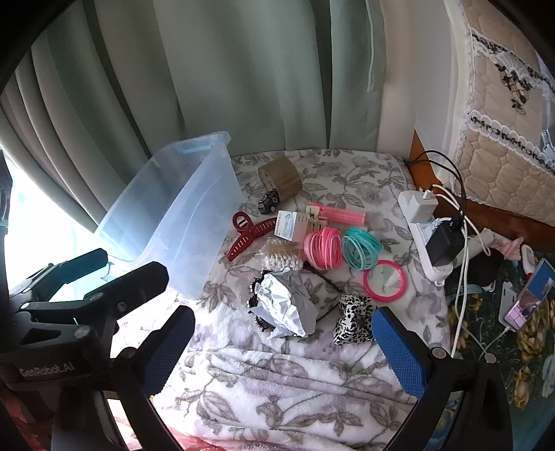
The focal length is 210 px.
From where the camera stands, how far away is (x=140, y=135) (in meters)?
0.429

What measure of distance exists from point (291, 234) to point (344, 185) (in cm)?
19.9

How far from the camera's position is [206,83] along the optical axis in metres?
0.353

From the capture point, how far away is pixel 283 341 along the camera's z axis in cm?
28.2

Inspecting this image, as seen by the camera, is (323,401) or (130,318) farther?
(130,318)

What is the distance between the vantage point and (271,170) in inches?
15.27

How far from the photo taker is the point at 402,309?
269 millimetres

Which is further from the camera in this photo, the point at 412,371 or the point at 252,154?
the point at 252,154

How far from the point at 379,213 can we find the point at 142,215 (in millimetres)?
496

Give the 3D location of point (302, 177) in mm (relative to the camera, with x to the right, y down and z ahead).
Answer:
(50, -152, 474)

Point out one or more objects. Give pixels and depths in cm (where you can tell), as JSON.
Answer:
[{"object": "empty clear plastic bin", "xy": [180, 215]}, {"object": "pink ring", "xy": [384, 279]}, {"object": "leopard scrunchie", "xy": [352, 321], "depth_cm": 22.5}, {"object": "phone", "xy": [531, 295]}]

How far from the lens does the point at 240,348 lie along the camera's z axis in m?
0.288

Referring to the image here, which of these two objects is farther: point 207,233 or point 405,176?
point 405,176

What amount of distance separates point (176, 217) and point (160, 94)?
1.241 feet

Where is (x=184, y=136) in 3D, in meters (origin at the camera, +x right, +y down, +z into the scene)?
(-0.274, -0.301, 0.503)

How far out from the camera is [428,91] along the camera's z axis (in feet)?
0.809

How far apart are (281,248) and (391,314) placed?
250 mm

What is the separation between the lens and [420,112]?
1.008ft
